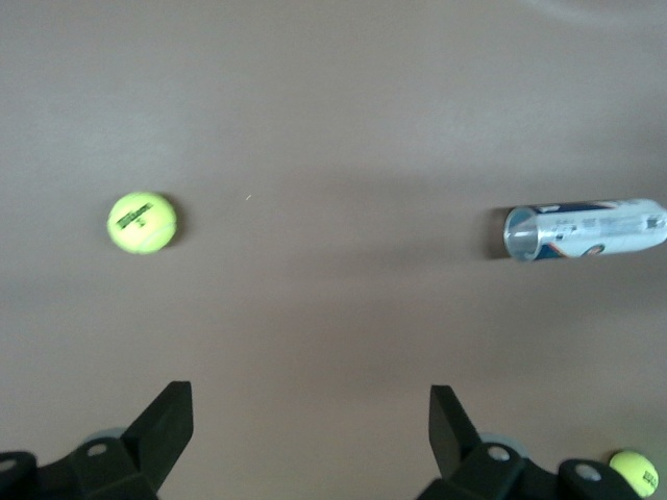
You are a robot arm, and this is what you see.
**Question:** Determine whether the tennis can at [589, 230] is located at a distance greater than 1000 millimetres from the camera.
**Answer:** nope

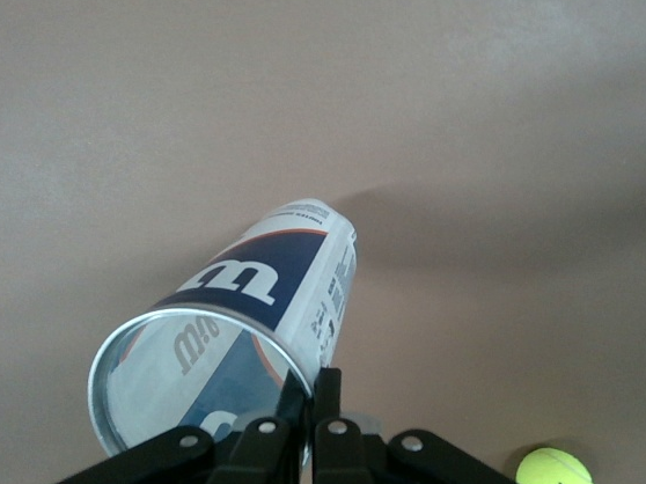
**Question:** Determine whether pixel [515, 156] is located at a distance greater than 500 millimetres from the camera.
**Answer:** nope

